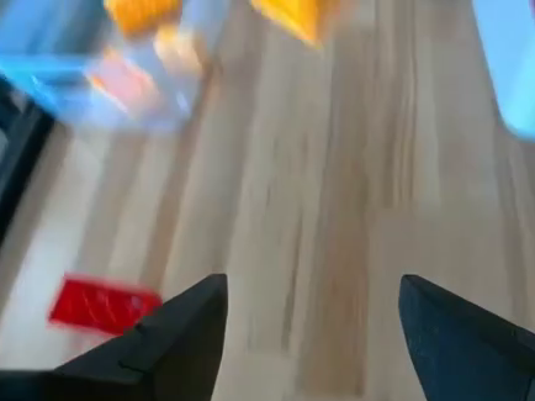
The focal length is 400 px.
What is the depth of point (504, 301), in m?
0.22
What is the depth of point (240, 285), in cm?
25.0
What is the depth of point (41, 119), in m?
0.34
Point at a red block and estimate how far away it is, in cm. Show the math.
Location: (104, 306)
Endpoints: (101, 331), (110, 282)
Span in pixels = sqrt((110 - 101)**2 + (331 - 282)**2) = 50 px
True span ~ 3.3 cm
Depth = focal length * true span / span in pixels = 400 * 3.3 / 50 = 26.4 cm
